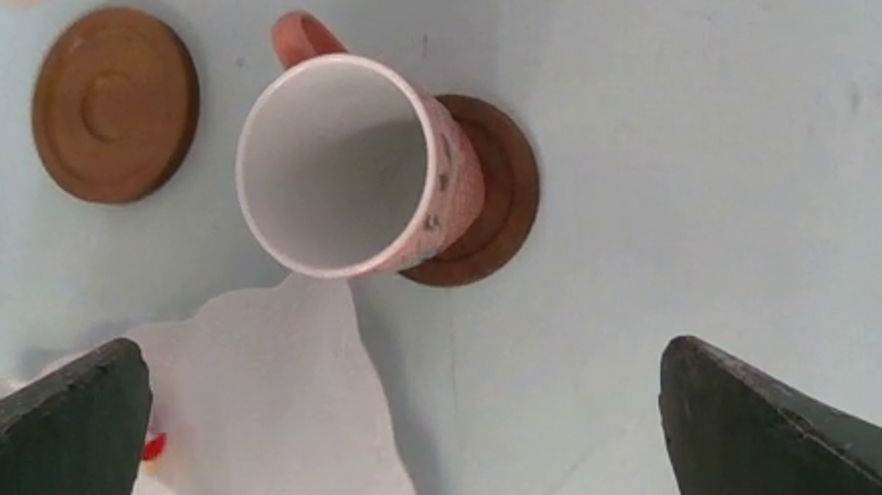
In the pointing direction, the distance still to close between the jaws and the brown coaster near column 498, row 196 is 189 millimetres.
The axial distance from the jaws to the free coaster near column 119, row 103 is 289 millimetres.
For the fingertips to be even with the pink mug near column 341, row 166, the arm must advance 182 millimetres.
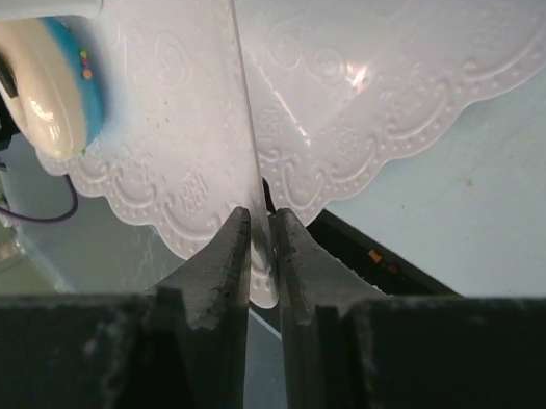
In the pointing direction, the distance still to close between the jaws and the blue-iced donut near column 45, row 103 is 46 millimetres.
